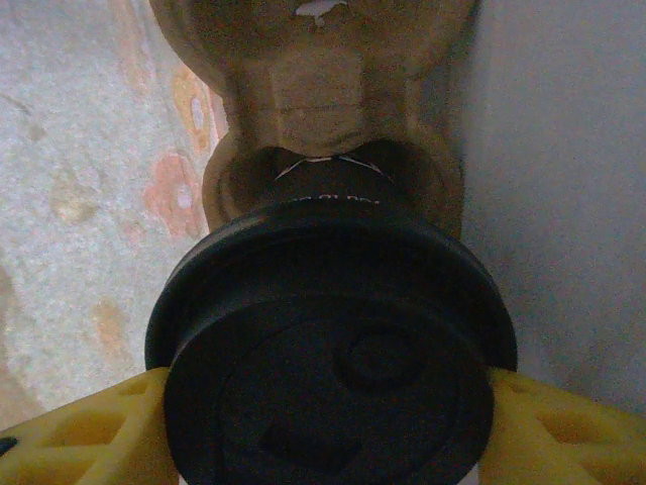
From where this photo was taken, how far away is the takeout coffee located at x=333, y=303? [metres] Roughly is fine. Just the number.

0.07

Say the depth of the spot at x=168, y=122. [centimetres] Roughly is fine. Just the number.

17

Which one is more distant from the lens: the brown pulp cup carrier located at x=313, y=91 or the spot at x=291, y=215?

brown pulp cup carrier located at x=313, y=91

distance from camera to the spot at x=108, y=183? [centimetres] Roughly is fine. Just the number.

16

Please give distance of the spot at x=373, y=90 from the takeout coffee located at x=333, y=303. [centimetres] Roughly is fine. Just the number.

10

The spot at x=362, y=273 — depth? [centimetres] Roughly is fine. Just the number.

7

